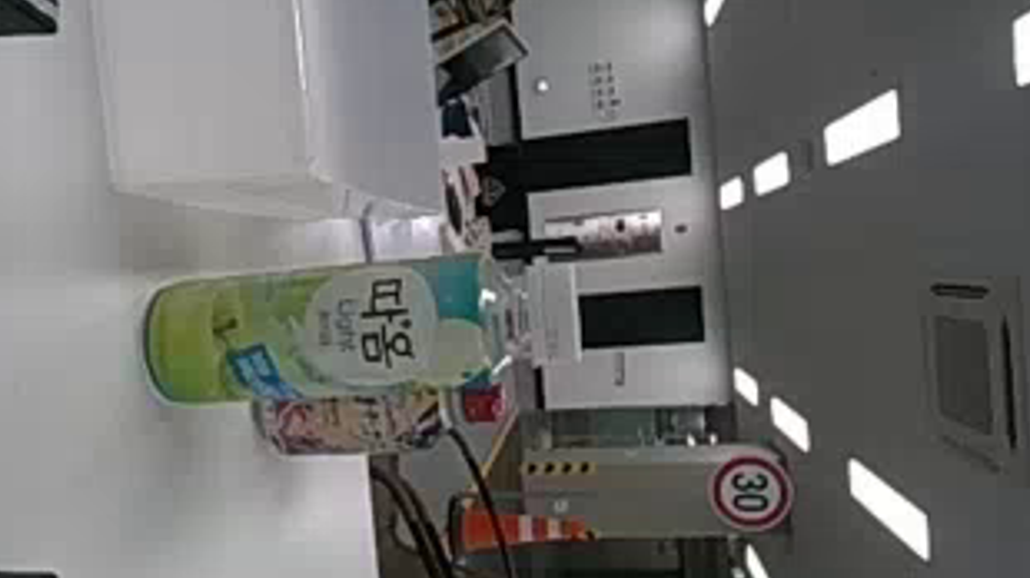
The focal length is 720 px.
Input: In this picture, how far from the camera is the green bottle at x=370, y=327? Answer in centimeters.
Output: Around 29.6 centimeters.
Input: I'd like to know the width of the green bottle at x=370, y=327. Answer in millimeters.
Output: Just about 55 millimeters.
